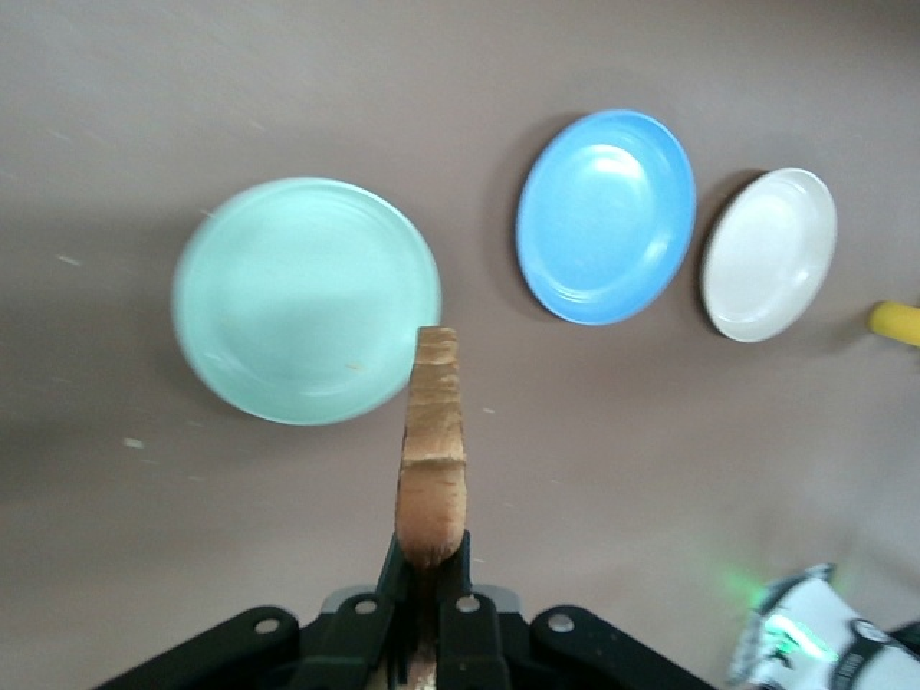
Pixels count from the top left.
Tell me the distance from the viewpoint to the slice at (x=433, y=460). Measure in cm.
Roughly 12.8 cm from the viewpoint.

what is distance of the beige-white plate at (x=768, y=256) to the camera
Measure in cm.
Depth: 65.4 cm.

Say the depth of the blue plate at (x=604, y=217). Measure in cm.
Roughly 53.6 cm.

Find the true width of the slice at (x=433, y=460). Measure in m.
roughly 0.015 m

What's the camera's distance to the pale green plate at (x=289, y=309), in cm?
44.7 cm, roughly.

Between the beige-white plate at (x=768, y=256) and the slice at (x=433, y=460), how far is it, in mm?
Close to 656 mm.

